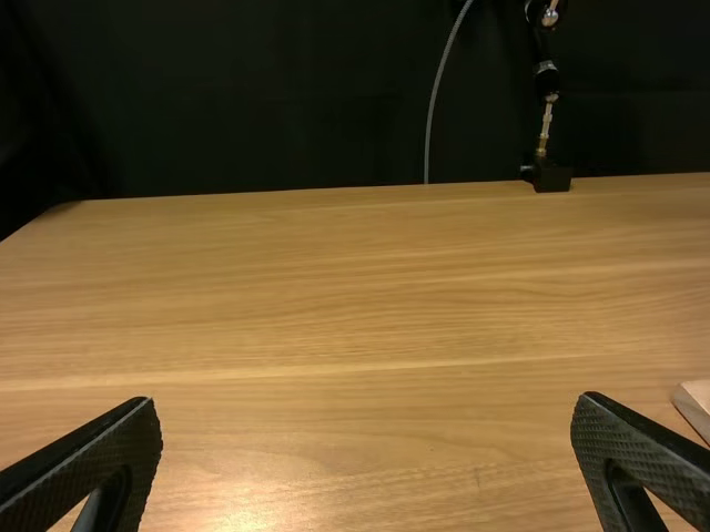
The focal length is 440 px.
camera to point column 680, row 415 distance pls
Roughly 0.265 metres.
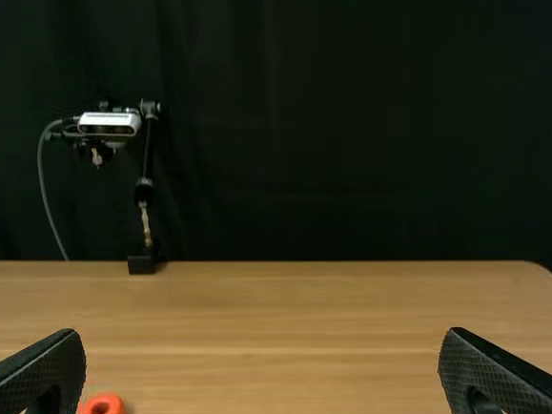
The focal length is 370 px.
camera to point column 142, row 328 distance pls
Roughly 0.499 metres.
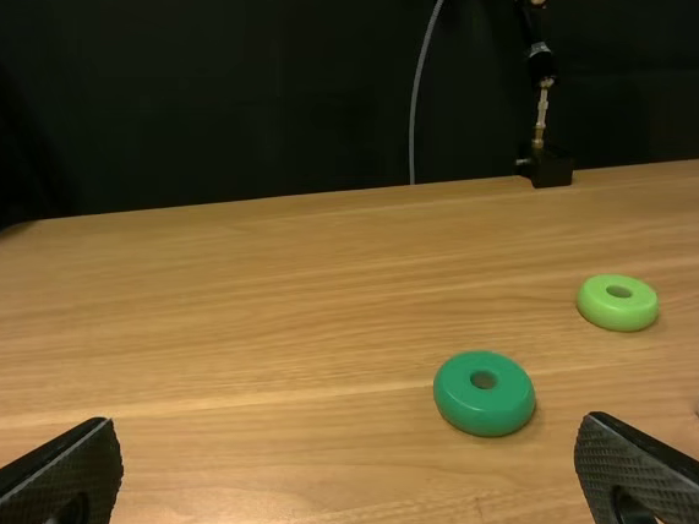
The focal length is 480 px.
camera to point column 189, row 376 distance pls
Roughly 0.330 metres.
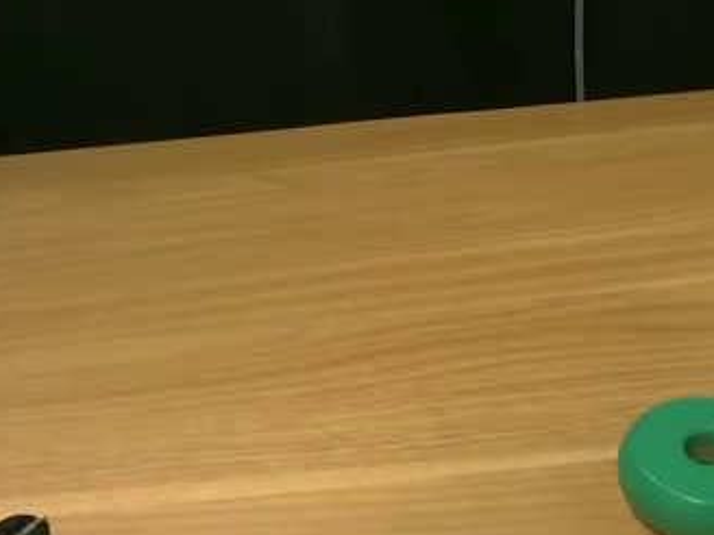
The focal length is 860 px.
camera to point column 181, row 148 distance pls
Roughly 0.615 metres.
